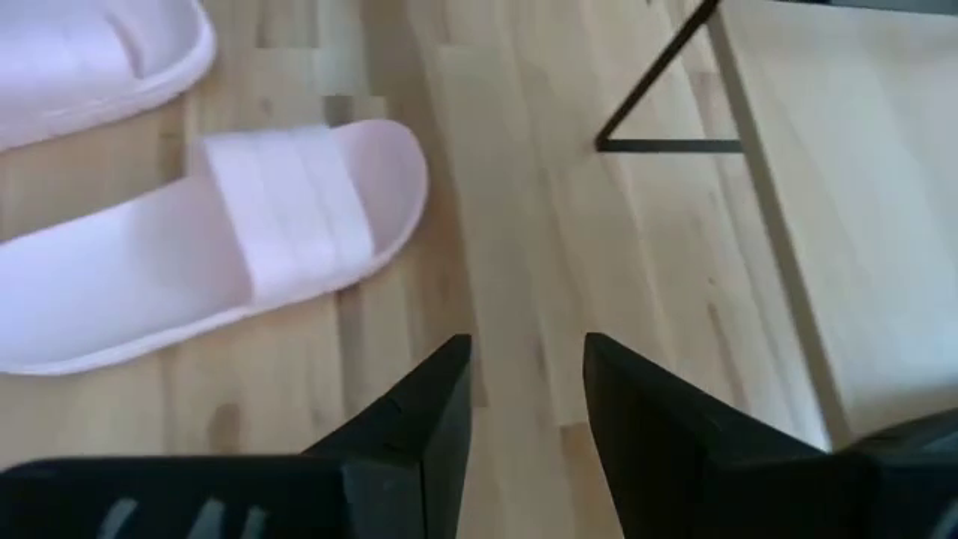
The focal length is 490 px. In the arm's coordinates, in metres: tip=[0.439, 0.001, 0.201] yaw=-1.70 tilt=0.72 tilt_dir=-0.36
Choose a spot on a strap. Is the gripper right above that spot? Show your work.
Strap: at (277, 171)
Going straight down, the gripper lands at: (440, 409)
Offset right in the picture ≈ -0.099 m
Offset up in the picture ≈ 0.119 m
Picture right, in the arm's axes = (cos(yaw), sin(yaw)) = (cos(-1.70), sin(-1.70)) = (-0.129, -0.992)
Picture up, in the arm's axes = (-sin(yaw), cos(yaw)) = (0.992, -0.129)
Move = offset right * picture right + offset up * picture up = -0.099 * (-0.129, -0.992) + 0.119 * (0.992, -0.129) = (0.131, 0.083) m
Target = tip + move = (0.439, 0.001) + (0.131, 0.083) = (0.570, 0.084) m
Length of the move = sqrt(0.131^2 + 0.083^2) = 0.155 m
Lined up (within 0.02 m)? 0.155 >= 0.02, so no
